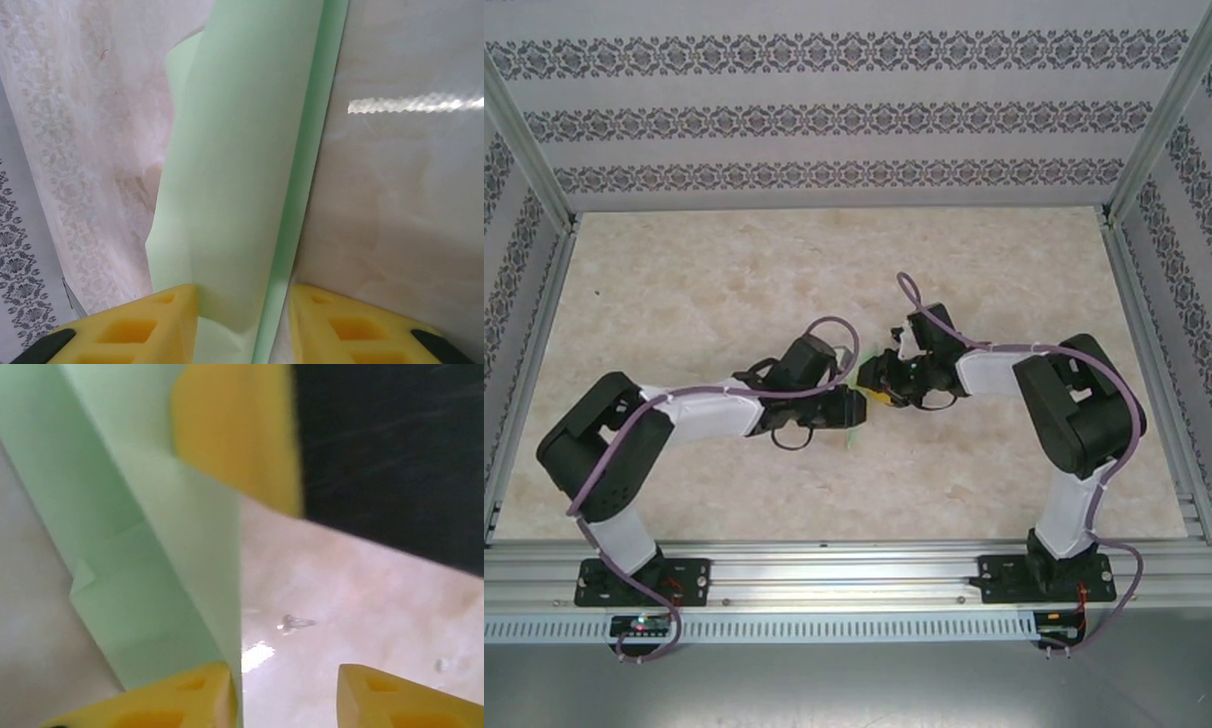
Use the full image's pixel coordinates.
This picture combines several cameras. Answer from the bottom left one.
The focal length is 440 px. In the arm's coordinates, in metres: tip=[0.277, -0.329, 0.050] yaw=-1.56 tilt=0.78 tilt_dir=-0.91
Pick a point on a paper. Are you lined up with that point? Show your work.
Paper: at (125, 399)
Spot straight below the gripper: (211, 645)
Gap right in the image ≈ -0.025 m
Gap up in the image ≈ 0.063 m
Image right, in the arm's axes = (cos(yaw), sin(yaw)) = (cos(-1.56), sin(-1.56)) = (0.011, -1.000)
Image up, in the arm's axes = (-sin(yaw), cos(yaw)) = (1.000, 0.011)
Move = gap right × image right + gap up × image up = -0.025 × (0.011, -1.000) + 0.063 × (1.000, 0.011) = (0.063, 0.026) m
Goal = tip + move = (0.277, -0.329) + (0.063, 0.026) = (0.340, -0.303) m
Distance to move = √(0.063² + 0.026²) = 0.068 m
Lined up (within 0.02 m)? 0.068 ≥ 0.02, so no
